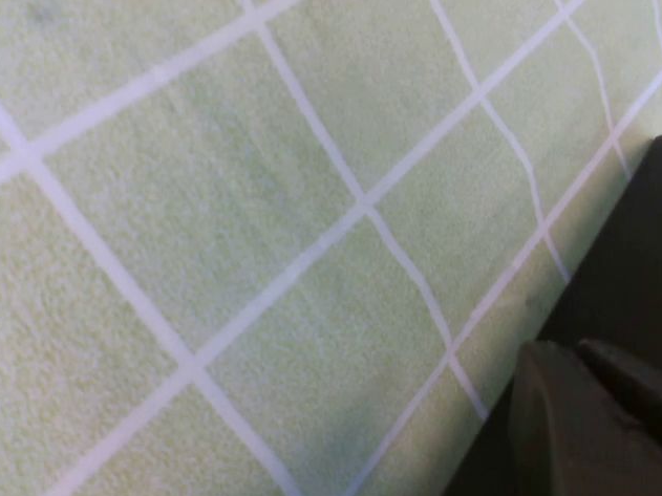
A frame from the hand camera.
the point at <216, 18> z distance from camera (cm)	10.8
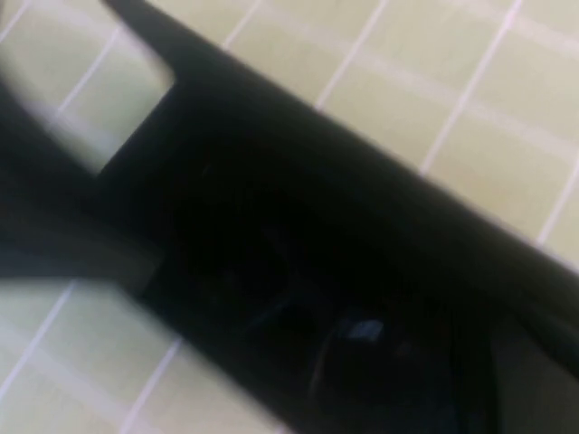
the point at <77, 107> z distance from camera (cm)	23.9
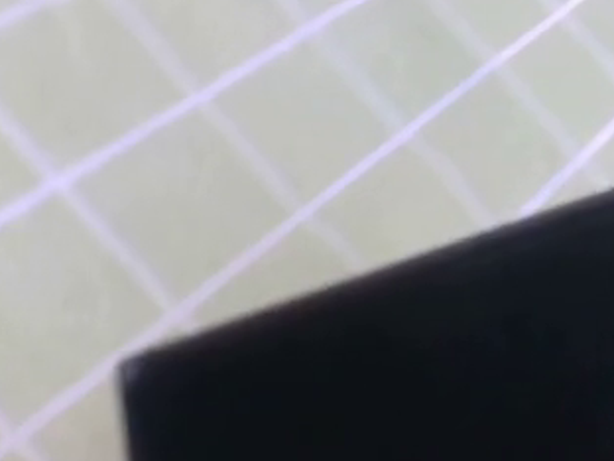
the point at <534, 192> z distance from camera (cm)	34.8
